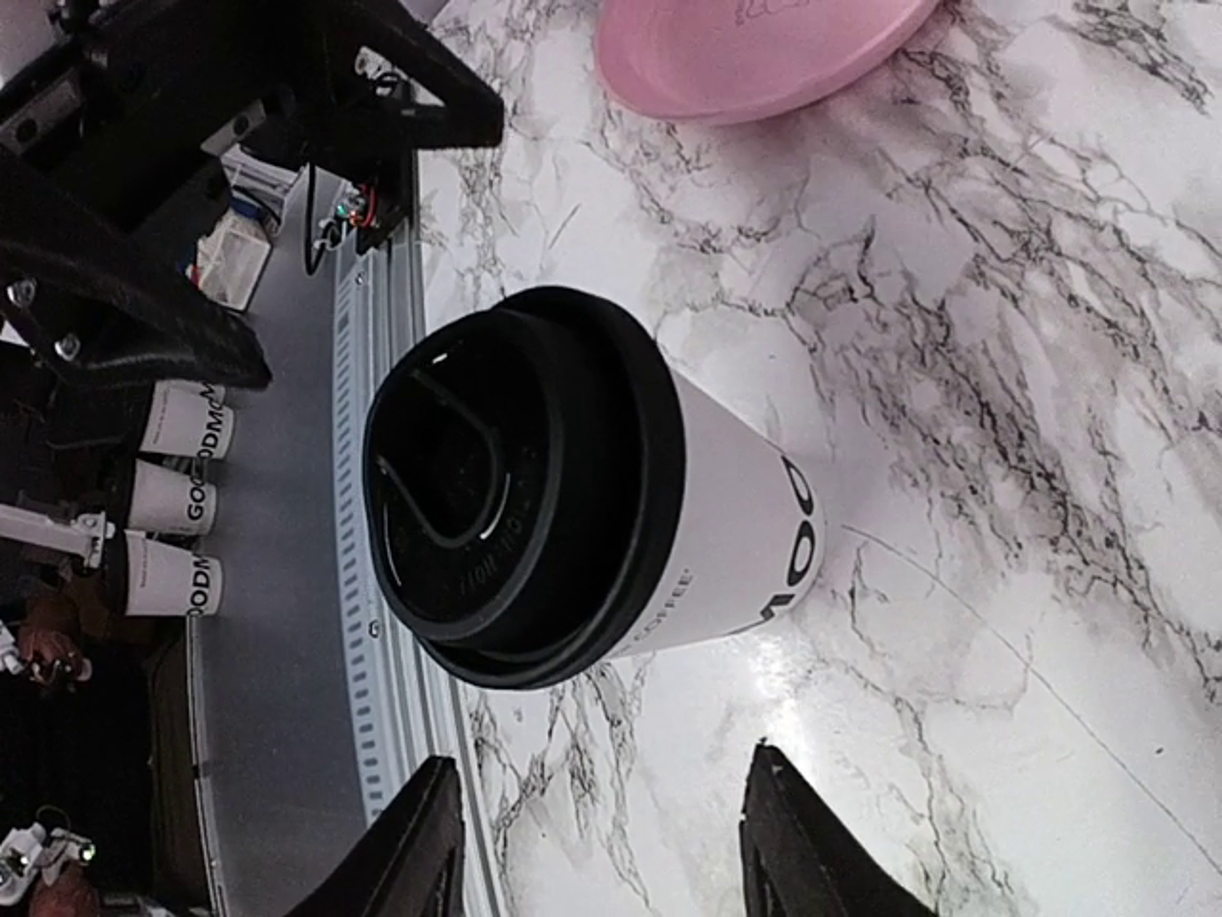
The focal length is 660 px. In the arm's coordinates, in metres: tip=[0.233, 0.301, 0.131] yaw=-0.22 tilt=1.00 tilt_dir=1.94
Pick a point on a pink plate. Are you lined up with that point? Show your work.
Pink plate: at (764, 50)
Spot straight below the gripper: (855, 716)
Error right in the image ≈ 0.008 m (measured parallel to the ground, though from here the point appears left of the landing spot)
Error up in the image ≈ 0.272 m
Image right, in the arm's axes = (cos(yaw), sin(yaw)) = (cos(-0.22), sin(-0.22)) = (0.976, -0.218)
Image up, in the arm's axes = (-sin(yaw), cos(yaw)) = (0.218, 0.976)
Move = error right × image right + error up × image up = 0.008 × (0.976, -0.218) + 0.272 × (0.218, 0.976) = (0.067, 0.264) m
Goal = tip + move = (0.233, 0.301) + (0.067, 0.264) = (0.300, 0.565) m
Length of the move = √(0.067² + 0.264²) = 0.272 m
Lined up (within 0.02 m)? 0.272 ≥ 0.02, so no
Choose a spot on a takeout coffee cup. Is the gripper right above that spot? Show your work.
Takeout coffee cup: at (736, 509)
Spot straight below the gripper: (855, 716)
Error right in the image ≈ 0.000 m
Error up in the image ≈ 0.053 m
Image right, in the arm's axes = (cos(yaw), sin(yaw)) = (cos(-0.22), sin(-0.22)) = (0.976, -0.218)
Image up, in the arm's axes = (-sin(yaw), cos(yaw)) = (0.218, 0.976)
Move = error right × image right + error up × image up = 0.000 × (0.976, -0.218) + 0.053 × (0.218, 0.976) = (0.012, 0.052) m
Goal = tip + move = (0.233, 0.301) + (0.012, 0.052) = (0.245, 0.353) m
Length of the move = √(0.012² + 0.052²) = 0.053 m
Lined up (within 0.02 m)? 0.053 ≥ 0.02, so no
